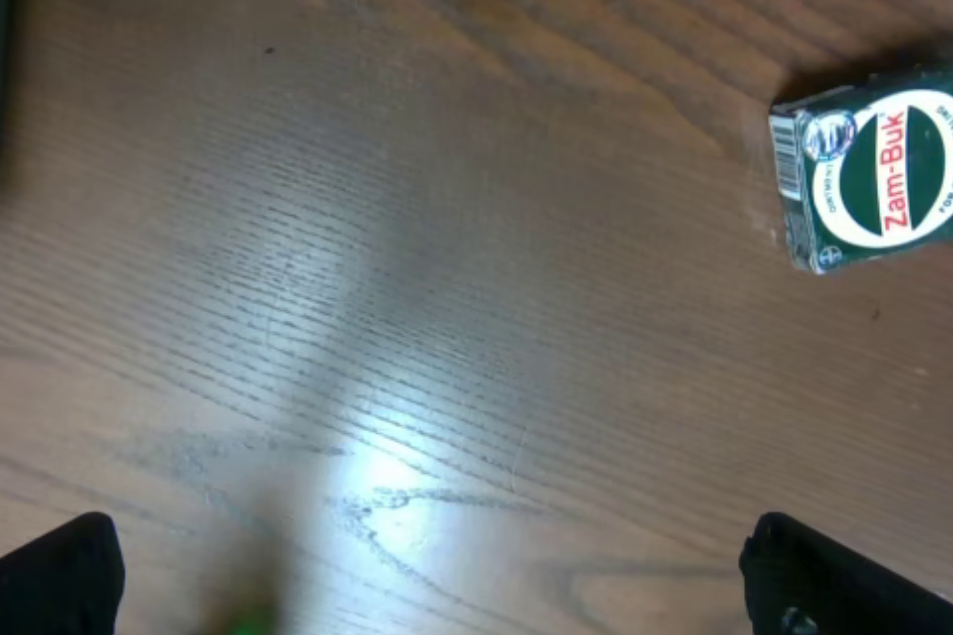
### Quick check: fingertips to the small barcode, along the approach axis, how far?
(A) 74.3 centimetres
(B) 17.3 centimetres
(C) 153.8 centimetres
(D) 35.9 centimetres
(B) 17.3 centimetres

### What is the two-direction offset between the gripper axis and the small barcode?
(A) left by 13.1 centimetres; up by 3.5 centimetres
(B) right by 13.1 centimetres; up by 3.5 centimetres
(C) right by 13.1 centimetres; down by 3.5 centimetres
(D) left by 13.1 centimetres; down by 3.5 centimetres
(B) right by 13.1 centimetres; up by 3.5 centimetres

